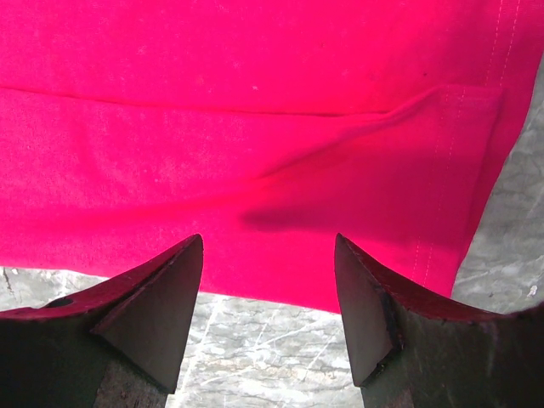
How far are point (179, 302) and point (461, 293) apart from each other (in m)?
0.160

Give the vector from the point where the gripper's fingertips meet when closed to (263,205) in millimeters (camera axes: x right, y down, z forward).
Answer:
(-3, -17, 35)

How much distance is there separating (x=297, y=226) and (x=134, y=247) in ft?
0.332

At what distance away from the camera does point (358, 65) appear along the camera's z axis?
0.151 metres

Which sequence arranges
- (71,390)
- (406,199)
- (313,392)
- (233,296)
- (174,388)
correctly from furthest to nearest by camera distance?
(313,392), (233,296), (406,199), (174,388), (71,390)

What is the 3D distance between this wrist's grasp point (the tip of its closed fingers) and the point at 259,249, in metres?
0.047

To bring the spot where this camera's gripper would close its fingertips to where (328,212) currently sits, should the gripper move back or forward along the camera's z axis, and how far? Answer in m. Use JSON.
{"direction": "forward", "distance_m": 0.031}

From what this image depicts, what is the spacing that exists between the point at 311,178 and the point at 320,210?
19 millimetres

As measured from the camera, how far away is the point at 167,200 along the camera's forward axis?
0.623ft

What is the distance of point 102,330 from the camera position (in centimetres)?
6.6

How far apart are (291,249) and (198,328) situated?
93 millimetres

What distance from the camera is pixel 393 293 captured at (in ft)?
0.270

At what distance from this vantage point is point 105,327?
0.068m

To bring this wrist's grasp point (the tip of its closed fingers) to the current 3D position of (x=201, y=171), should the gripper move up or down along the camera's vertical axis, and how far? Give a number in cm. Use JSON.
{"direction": "up", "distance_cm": 3.5}

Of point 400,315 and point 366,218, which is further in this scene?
point 366,218

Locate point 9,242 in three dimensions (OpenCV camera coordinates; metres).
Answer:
(-0.174, 0.026, 0.213)

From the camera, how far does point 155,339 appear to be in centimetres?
9.4

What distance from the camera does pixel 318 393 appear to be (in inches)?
9.31

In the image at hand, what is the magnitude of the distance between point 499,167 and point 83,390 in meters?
0.179

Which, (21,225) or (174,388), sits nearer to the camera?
(174,388)

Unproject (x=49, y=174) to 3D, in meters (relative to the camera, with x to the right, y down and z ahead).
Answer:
(-0.133, -0.016, 0.191)

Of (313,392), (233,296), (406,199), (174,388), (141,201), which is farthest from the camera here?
(313,392)

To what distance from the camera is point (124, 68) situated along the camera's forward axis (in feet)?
0.540

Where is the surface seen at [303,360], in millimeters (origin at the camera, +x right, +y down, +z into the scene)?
(16, 108, 226)

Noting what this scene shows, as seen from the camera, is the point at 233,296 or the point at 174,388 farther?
the point at 233,296

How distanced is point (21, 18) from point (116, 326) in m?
0.172

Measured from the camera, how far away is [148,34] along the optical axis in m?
0.157
